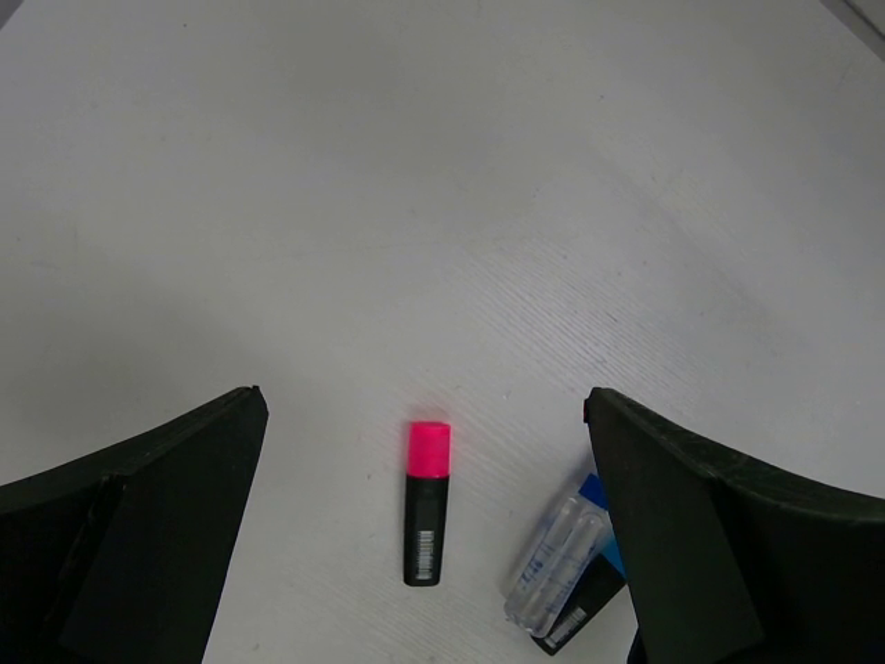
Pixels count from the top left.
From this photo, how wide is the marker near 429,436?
2.5 centimetres

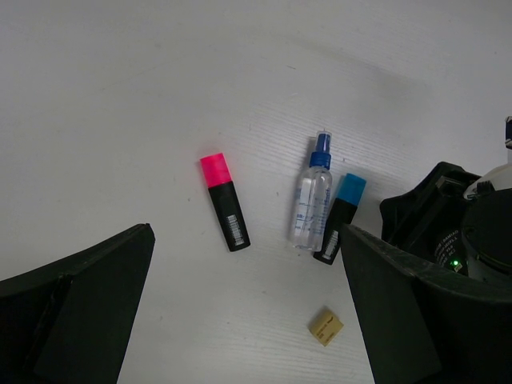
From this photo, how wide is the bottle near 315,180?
3.6 centimetres

